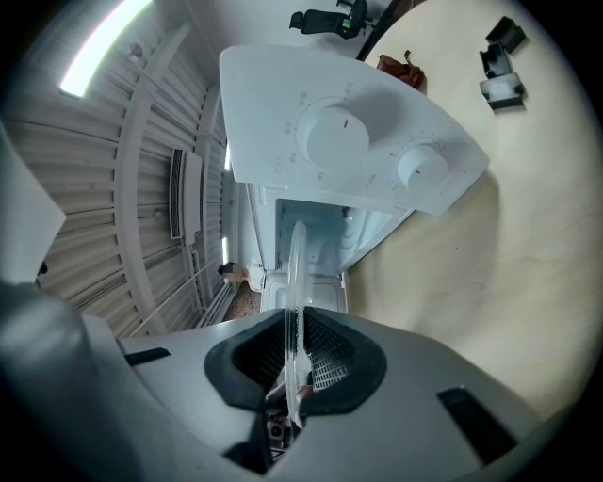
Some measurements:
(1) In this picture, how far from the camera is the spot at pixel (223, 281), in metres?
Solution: 4.124 m
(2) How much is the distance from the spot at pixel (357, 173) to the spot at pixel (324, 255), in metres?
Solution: 0.378 m
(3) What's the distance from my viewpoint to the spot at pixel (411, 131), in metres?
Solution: 0.067 m
